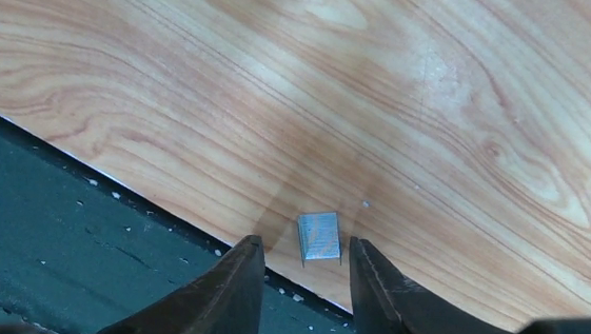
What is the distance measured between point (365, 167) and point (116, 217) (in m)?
0.083

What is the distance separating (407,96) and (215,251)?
0.080 m

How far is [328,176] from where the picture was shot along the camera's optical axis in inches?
5.54

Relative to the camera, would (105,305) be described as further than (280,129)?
Yes

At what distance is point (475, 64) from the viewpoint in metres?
0.126

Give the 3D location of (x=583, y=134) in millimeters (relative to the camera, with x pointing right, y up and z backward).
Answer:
(85, 10, -130)

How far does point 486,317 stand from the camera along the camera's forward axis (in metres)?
0.155

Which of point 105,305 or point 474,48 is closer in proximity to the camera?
point 474,48

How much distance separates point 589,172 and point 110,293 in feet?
0.534

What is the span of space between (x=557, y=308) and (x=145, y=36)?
16.0 cm

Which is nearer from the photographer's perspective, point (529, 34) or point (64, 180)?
point (529, 34)

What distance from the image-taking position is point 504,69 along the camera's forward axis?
12.6cm

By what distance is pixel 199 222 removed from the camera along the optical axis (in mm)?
150

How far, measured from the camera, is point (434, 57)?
12.6 centimetres

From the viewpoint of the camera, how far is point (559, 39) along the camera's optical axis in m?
0.122

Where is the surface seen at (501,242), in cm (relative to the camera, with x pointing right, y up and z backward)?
(6.8, -2.5, -14.4)

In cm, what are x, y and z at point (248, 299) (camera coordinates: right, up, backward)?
(-1.2, -3.4, -11.3)

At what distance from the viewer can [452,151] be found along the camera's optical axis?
0.442 feet

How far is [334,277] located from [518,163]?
0.069 meters

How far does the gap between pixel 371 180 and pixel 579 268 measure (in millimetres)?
78

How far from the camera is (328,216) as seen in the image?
14.4cm
